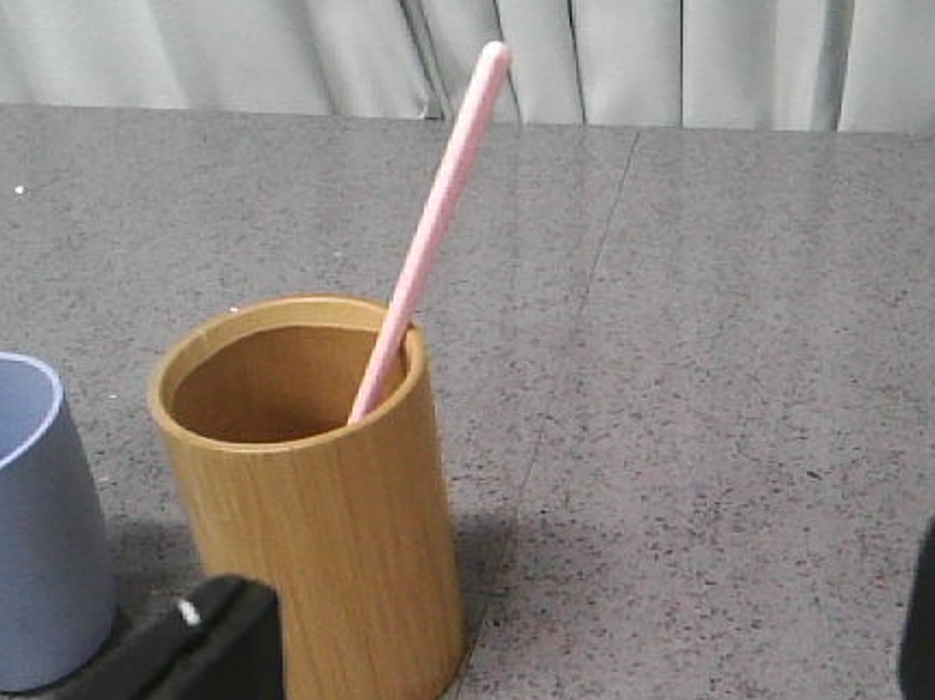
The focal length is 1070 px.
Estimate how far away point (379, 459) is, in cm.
30.9
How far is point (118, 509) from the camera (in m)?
0.467
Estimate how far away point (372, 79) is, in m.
0.798
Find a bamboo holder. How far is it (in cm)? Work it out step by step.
Location: (318, 507)
Endpoints: (203, 558), (442, 477)
Apparent size = sqrt((442 - 203)^2 + (558 - 477)^2) = 252 px
Actual size ≈ 7.6 cm
Depth = focal length * actual size / apparent size = 1070 * 7.6 / 252 = 32.3 cm
